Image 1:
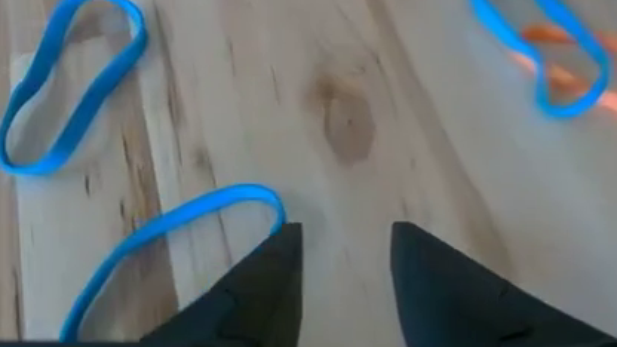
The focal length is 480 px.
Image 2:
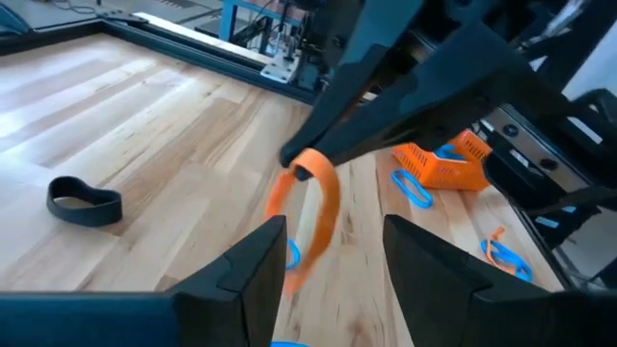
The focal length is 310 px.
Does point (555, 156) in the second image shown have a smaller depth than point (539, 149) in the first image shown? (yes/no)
Yes

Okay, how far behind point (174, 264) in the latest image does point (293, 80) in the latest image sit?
13.0 inches

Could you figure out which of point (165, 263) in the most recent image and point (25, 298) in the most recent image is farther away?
Point (165, 263) in the most recent image

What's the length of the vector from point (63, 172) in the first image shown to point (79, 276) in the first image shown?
1.4 inches

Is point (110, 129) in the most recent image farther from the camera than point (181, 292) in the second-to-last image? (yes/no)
Yes

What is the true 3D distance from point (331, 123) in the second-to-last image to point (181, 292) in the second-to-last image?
2.8 inches

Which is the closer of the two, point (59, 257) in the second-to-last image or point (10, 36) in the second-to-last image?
Point (59, 257) in the second-to-last image

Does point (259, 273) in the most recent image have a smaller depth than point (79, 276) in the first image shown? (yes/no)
Yes

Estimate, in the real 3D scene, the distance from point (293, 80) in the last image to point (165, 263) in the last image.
16.4 inches

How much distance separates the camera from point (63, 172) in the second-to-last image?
6.1 inches

